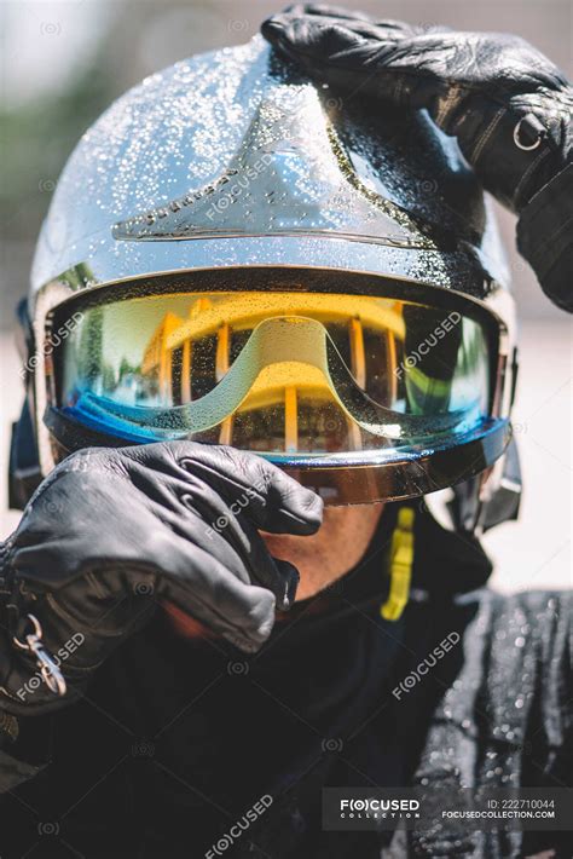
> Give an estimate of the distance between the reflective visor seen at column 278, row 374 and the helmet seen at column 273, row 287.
The segment joining the reflective visor seen at column 278, row 374 and the helmet seen at column 273, row 287 has a length of 4.5 cm.
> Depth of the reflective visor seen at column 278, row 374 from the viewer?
The reflective visor seen at column 278, row 374 appears at a camera distance of 77.7 cm.
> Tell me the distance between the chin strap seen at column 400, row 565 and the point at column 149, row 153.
The real-world distance between the chin strap seen at column 400, row 565 and the point at column 149, row 153 is approximately 27.1 cm.
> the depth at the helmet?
From the lens, the helmet is about 78.6 cm away.
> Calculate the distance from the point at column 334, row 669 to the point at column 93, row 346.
The vector from the point at column 334, row 669 to the point at column 93, row 346 has a length of 22.2 cm.
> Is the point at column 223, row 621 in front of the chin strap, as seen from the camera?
Yes.
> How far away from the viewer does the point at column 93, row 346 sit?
The scene depth at the point at column 93, row 346 is 82.6 cm.
